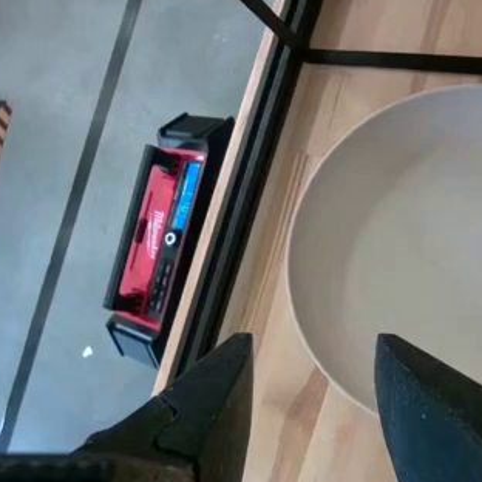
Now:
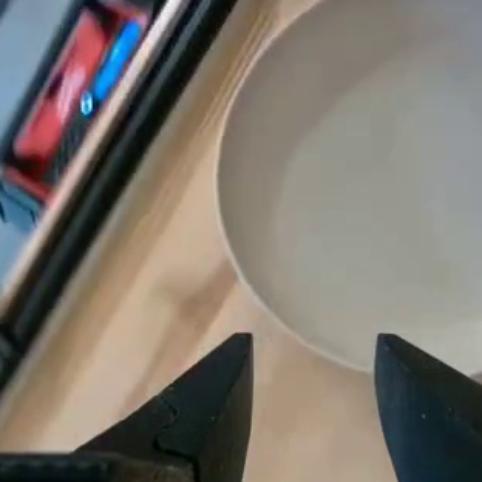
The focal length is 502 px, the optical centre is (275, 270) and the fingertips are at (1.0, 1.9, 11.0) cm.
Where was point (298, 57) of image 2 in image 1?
[340, 179]
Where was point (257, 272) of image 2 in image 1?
[334, 361]
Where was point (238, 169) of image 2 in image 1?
[307, 276]
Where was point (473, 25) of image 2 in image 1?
[471, 128]
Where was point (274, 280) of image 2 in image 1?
[350, 366]
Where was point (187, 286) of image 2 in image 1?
[289, 393]
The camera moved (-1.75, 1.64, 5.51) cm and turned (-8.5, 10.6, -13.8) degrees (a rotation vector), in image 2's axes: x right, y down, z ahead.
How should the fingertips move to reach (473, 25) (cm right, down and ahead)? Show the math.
Same point in image 1: (471, 128)
Lens distortion: small
Corrected for the turn = (471, 128) rotated by (8.5, -10.6, 13.8) degrees = (413, 96)
Shift in y = 96 - 25 = 71 px
Pixels from centre = 96 - 270 = -174 px
Depth = (focal length · move down - pixels from centre · move ahead) / shift = (502 · 1.64 - (-174) · 5.51) / 71 = (823.28 - (-958.74)) / 71 = 1782.02 / 71 = 25.1 cm
Right of the camera ≈ 10.0 cm
Down from the camera ≈ -12.4 cm
Offset = (right, down, depth) - fingertips = (10.0, -12.4, 25.1) - (1.0, 1.9, 11.0) = (9.0, -14.3, 14.1) cm
Would the fingertips close on that exact spot? no
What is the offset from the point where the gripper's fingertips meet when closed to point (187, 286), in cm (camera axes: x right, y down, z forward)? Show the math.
Same point in image 1: (289, 393)
Lens distortion: small
Corrected for the turn = (289, 393) rotated by (8.5, -10.6, 13.8) degrees = (176, 307)
Shift in y = 307 - 286 = 21 px
Pixels from centre = 307 - 270 = 37 px
Depth = (focal length · move down - pixels from centre · move ahead) / shift = (502 · 1.64 - 37 · 5.51) / 21 = (823.28 - 203.87) / 21 = 619.41 / 21 = 29.5 cm
Right of the camera = (x - centre x) · depth / focal length = (187 - 275) · 29.5 / 502 = -5.2 cm
Down from the camera = (y - centre y) · depth / focal length = (286 - 270) · 29.5 / 502 = 0.9 cm
Offset = (right, down, depth) - fingertips = (-5.2, 0.9, 29.5) - (1.0, 1.9, 11.0) = (-6.2, -1.0, 18.5) cm
Would the fingertips close on that exact spot? no
